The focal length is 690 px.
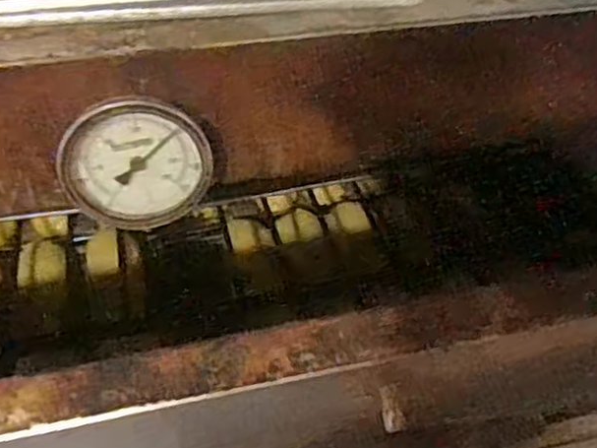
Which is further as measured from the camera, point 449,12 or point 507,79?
point 507,79

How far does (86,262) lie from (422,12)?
0.602m

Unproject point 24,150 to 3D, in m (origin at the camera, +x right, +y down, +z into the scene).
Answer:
(-0.158, -0.043, 0.410)

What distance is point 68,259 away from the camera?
892mm

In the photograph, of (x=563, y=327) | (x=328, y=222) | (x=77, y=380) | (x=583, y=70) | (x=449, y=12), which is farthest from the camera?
(x=328, y=222)

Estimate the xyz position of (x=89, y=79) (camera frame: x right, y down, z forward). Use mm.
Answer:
(-115, -80, 390)

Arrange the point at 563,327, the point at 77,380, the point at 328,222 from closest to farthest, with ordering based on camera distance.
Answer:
1. the point at 77,380
2. the point at 563,327
3. the point at 328,222

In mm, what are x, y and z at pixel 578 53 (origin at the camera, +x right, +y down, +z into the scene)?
(313, -190, 748)

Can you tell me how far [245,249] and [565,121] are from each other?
43.1 centimetres

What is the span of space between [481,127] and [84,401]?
636 mm

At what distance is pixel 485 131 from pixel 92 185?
586 mm

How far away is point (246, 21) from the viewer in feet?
1.335

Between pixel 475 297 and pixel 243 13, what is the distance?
634 millimetres

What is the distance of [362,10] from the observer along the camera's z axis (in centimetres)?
42.0

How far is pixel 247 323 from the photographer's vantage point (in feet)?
2.991

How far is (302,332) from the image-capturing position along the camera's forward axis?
40.0 centimetres

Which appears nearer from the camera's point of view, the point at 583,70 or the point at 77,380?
the point at 77,380

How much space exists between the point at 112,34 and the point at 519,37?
545mm

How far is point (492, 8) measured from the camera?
0.426 m

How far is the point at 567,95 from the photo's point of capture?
77.6cm

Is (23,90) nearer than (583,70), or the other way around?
(23,90)

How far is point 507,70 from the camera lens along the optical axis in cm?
81.4

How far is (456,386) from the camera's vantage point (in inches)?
37.46
